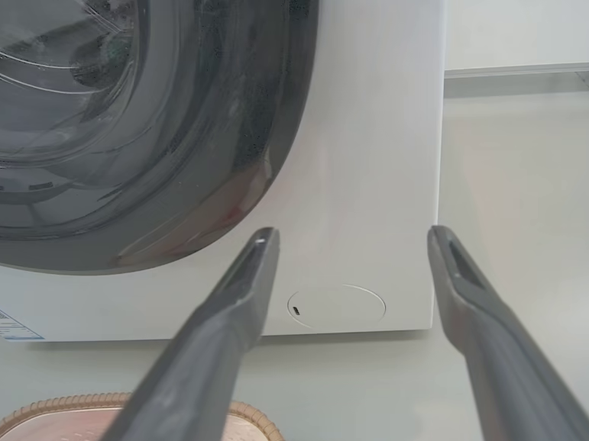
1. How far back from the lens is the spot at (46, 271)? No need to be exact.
40 centimetres.
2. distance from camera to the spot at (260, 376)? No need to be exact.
52 centimetres.
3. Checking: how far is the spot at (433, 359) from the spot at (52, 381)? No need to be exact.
54 centimetres.
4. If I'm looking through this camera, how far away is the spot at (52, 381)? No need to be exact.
58 centimetres.
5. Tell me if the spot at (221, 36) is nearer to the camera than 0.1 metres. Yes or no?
No.
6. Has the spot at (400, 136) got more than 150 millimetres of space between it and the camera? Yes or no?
Yes.
